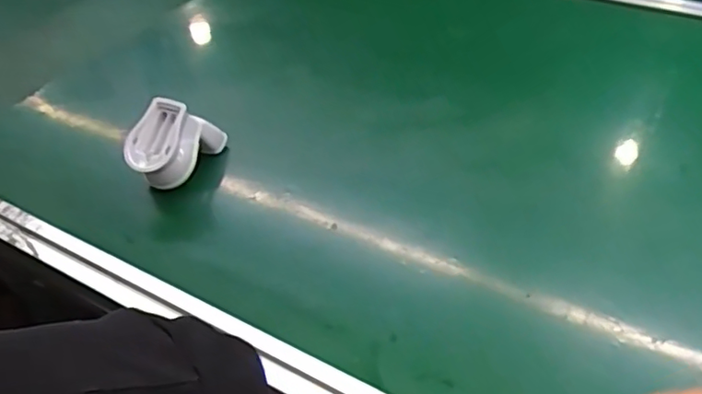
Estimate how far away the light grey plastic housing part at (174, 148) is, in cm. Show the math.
Edge pixels: (152, 99), (223, 150)
Actual size ≈ 10.2 cm
Size in the image = √((223 - 152)² + (150 - 99)²) = 87 px
Focal length ≈ 590 px
Distance from the camera = focal length · actual size / size in the image = 590 · 10.2 / 87 = 69.2 cm
